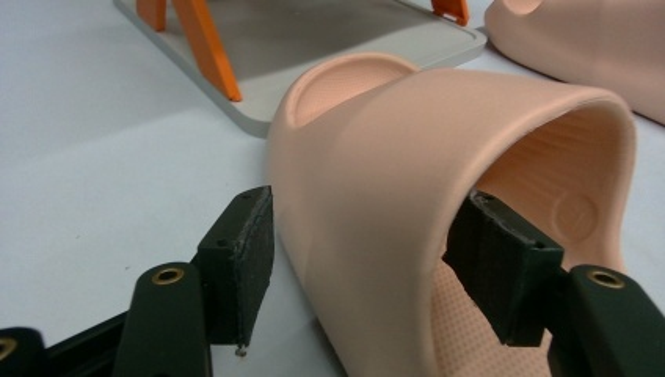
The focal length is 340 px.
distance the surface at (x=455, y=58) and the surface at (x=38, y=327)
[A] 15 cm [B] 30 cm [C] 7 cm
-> B
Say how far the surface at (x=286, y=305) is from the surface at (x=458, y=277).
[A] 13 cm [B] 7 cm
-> B
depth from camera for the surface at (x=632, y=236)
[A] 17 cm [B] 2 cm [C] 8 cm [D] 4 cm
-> A
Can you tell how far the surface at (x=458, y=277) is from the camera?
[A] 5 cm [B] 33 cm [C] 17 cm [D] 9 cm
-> D
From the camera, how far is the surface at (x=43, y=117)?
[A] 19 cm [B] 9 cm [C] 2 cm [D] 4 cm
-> A
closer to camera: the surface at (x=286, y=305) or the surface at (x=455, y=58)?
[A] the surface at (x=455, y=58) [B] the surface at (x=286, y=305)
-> B
